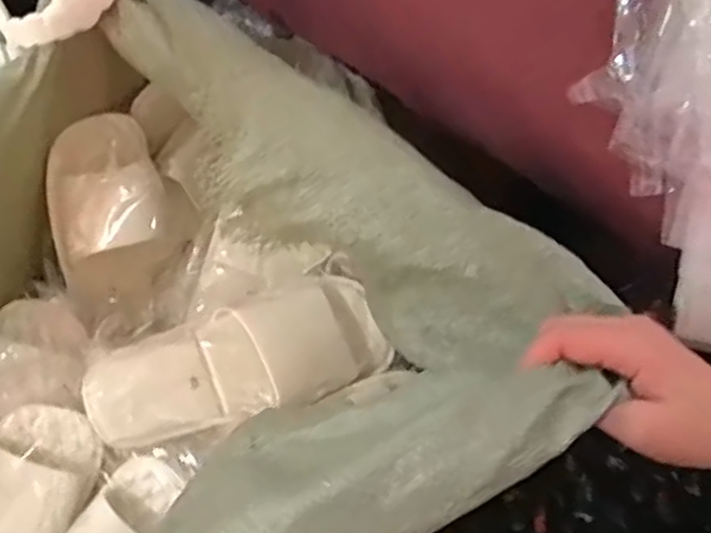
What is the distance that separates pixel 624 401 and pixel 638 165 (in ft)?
0.67

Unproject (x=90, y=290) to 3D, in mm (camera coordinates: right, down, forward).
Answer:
(-273, 25, 693)

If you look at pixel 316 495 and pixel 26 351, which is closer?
pixel 316 495

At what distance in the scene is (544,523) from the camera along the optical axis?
54.7cm

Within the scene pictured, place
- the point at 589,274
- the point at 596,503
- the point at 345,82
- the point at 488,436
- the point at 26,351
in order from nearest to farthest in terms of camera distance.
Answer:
1. the point at 488,436
2. the point at 589,274
3. the point at 596,503
4. the point at 26,351
5. the point at 345,82

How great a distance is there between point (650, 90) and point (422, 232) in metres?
0.20

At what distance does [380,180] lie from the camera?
0.52 meters

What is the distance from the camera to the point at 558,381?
0.38 meters

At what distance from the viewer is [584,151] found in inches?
20.50

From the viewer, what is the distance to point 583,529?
0.54m

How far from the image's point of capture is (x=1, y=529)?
496 millimetres

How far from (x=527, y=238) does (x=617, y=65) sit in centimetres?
15.2

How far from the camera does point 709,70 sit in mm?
503

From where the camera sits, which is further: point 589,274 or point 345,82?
point 345,82

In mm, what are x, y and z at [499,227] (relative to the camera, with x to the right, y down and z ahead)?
(104, -29, 509)

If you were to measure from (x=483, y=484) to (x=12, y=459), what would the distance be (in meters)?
0.39

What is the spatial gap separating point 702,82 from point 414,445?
33.9cm

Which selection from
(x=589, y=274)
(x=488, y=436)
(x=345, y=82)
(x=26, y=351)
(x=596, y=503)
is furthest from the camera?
(x=345, y=82)

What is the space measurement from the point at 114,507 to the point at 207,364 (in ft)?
0.48

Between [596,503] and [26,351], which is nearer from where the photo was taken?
[596,503]

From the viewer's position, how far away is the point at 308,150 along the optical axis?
52.2 cm

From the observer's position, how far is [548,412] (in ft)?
1.20

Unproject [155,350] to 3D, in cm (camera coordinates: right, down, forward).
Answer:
(-17.7, 7.5, 59.9)
